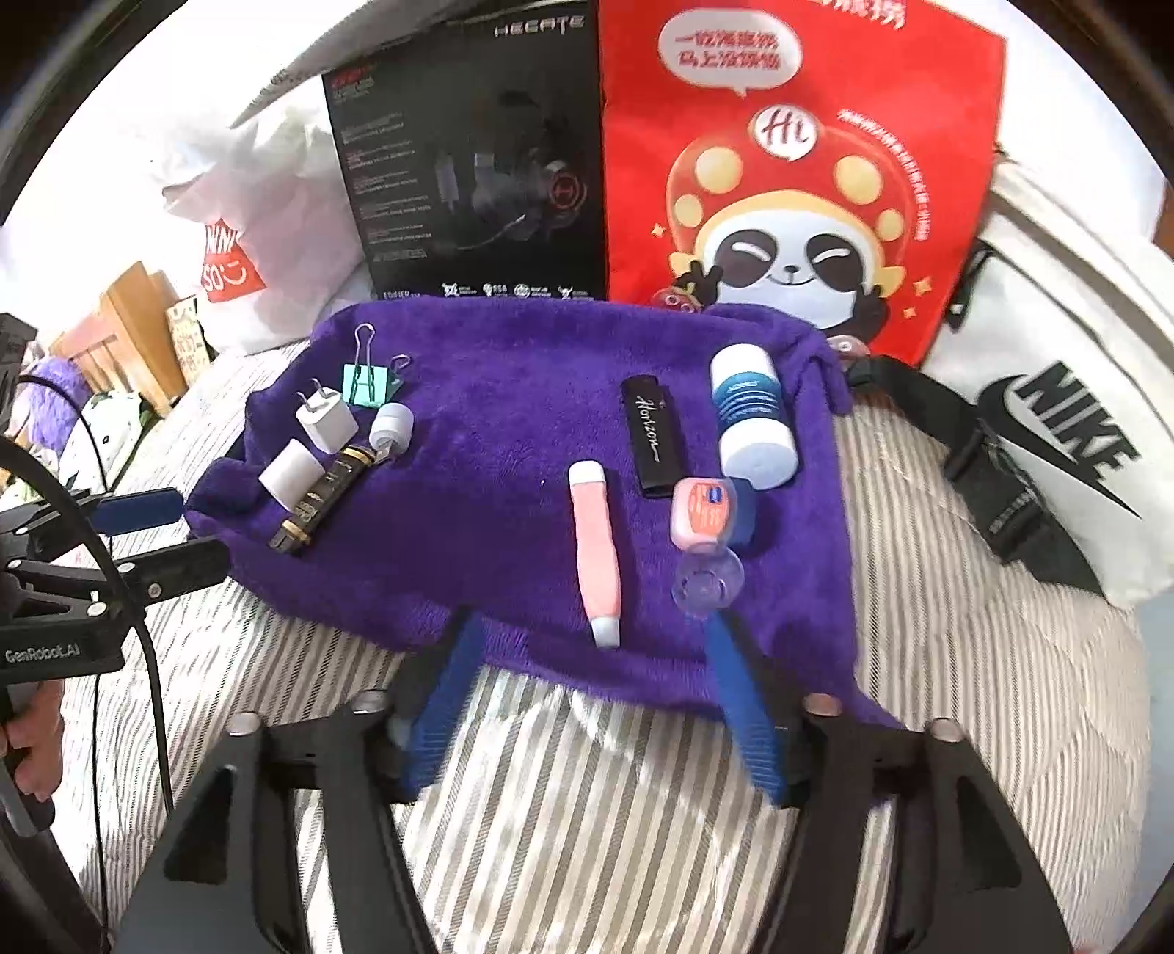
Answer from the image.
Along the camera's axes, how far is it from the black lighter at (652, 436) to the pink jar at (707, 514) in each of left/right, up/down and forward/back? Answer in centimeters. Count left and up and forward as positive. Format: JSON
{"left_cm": -2, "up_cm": -4, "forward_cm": -4}
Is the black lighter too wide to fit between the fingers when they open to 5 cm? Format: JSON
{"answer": false}
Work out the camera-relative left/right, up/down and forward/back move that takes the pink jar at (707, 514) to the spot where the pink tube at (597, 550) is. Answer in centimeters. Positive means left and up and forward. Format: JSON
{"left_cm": 5, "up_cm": -1, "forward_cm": 0}
